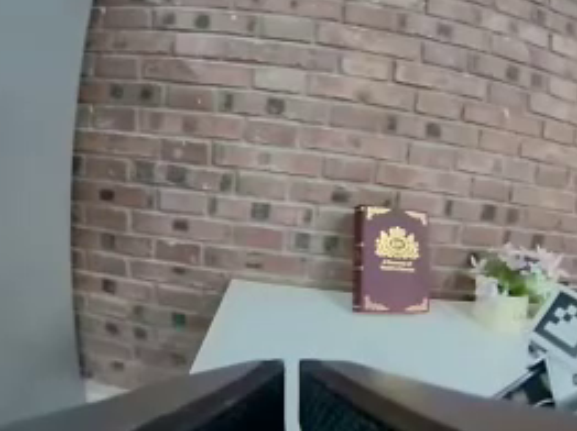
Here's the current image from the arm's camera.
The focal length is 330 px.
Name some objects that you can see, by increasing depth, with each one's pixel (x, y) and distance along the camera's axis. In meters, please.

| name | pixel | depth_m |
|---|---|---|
| potted flower plant | [512, 282] | 0.604 |
| dark red book | [390, 273] | 0.653 |

